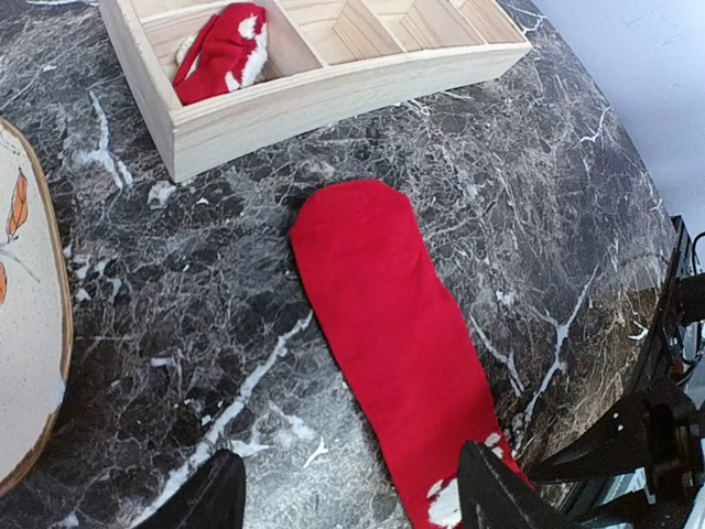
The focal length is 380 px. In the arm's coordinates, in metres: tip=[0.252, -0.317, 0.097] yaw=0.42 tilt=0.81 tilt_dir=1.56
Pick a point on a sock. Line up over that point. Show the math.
Sock: at (392, 324)
Going straight down, the gripper lands at: (275, 427)
Offset right in the picture ≈ 0.060 m
Offset up in the picture ≈ 0.051 m
Picture right, in the arm's axes = (cos(yaw), sin(yaw)) = (cos(0.42), sin(0.42)) = (0.913, 0.408)
Picture up, in the arm's axes = (-sin(yaw), cos(yaw)) = (-0.408, 0.913)
Move = offset right · picture right + offset up · picture up = 0.060 · (0.913, 0.408) + 0.051 · (-0.408, 0.913) = (0.034, 0.071) m
New position = tip + move = (0.252, -0.317) + (0.034, 0.071) = (0.286, -0.246) m
Length of the move = √(0.034² + 0.071²) = 0.079 m
Lined up before the move (within 0.02 m)? 0.079 ≥ 0.02, so no
